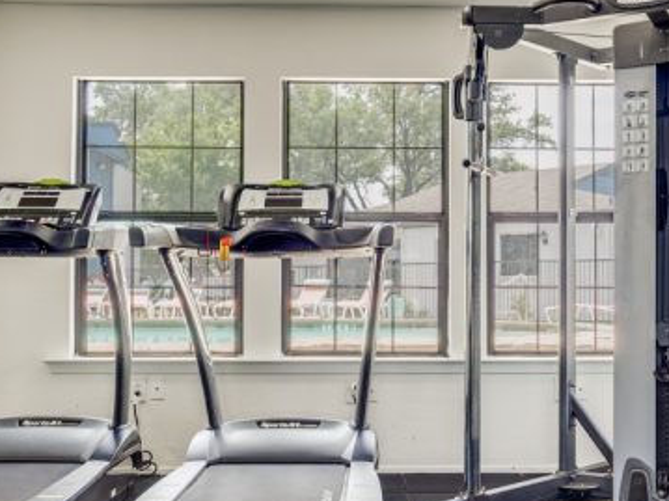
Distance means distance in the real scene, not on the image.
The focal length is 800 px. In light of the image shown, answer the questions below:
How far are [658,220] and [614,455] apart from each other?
1.12 m

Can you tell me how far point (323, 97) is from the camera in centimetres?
485

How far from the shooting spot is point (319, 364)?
4.65 meters

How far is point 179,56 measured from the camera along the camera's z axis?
15.7 ft

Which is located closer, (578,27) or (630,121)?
(630,121)

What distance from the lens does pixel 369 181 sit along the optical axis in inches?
192

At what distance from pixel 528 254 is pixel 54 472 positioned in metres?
2.90

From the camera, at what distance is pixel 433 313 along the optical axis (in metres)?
4.80

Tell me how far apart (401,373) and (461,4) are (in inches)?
86.2

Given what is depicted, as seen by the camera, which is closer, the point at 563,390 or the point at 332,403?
the point at 563,390

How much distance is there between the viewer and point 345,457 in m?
3.77

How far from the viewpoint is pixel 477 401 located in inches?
139

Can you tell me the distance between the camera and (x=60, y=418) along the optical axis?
4046 millimetres

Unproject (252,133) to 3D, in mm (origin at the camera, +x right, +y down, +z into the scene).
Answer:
(-468, -682, 4769)

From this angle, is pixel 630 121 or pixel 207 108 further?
pixel 207 108

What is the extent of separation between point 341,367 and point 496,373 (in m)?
0.91

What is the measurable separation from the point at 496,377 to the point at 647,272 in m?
1.30

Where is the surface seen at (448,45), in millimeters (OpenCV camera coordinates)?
(685, -1204, 4754)

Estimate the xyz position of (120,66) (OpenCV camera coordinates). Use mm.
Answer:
(-1237, -1068, 4803)

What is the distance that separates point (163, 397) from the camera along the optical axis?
4659 millimetres

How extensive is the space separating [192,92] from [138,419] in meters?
1.96
